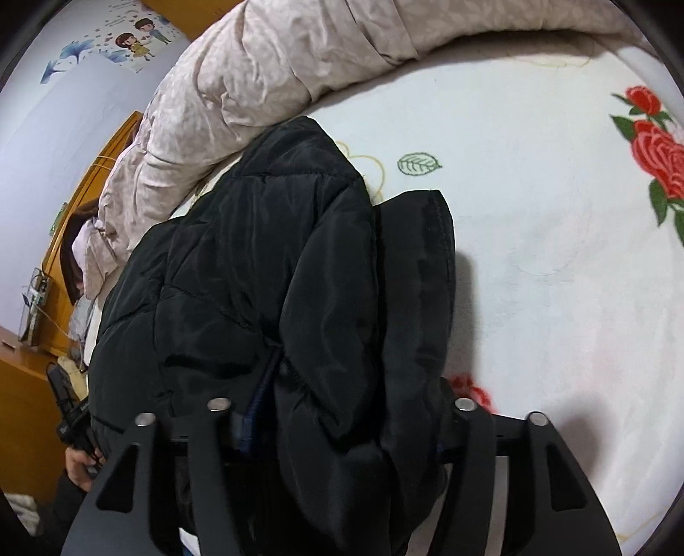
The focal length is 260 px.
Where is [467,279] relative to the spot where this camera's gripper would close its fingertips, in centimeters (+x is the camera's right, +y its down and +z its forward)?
(7.4, -4.1, 1.4)

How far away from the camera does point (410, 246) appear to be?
4.11 inches

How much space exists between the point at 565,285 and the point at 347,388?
0.129m

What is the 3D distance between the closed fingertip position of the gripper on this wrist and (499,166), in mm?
171

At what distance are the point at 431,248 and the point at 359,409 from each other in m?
0.069

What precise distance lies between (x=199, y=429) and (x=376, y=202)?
0.636 feet

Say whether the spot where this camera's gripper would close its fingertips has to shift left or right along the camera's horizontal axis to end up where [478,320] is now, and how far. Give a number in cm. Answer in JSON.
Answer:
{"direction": "right", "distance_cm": 7.6}

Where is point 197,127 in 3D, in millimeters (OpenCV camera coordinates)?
(-270, -302, 376)

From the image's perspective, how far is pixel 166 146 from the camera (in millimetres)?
407

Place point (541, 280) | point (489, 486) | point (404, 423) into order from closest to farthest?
point (489, 486)
point (404, 423)
point (541, 280)

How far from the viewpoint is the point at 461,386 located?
0.404 ft

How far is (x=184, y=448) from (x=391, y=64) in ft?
1.419

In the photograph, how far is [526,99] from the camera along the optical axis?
0.491 ft

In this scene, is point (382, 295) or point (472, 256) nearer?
point (382, 295)

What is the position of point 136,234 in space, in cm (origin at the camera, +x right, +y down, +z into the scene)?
(-61.9, -16.0, 61.0)

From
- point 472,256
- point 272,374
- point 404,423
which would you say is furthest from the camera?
point 472,256

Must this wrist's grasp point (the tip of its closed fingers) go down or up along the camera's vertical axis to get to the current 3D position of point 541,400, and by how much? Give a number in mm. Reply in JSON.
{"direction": "down", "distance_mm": 21}

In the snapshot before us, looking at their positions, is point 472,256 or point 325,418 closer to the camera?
point 325,418

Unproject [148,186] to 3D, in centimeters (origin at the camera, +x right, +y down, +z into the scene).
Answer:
(-48.1, -25.2, 49.6)

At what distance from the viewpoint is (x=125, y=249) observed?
2.213 ft

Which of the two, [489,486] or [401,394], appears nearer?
[489,486]

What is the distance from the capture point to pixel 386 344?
3.56 inches

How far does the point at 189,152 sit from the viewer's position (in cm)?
41.8

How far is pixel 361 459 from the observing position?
0.225ft

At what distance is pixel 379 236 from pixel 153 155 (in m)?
0.628

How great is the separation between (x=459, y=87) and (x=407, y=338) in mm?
278

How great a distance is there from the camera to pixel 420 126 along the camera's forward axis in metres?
0.209
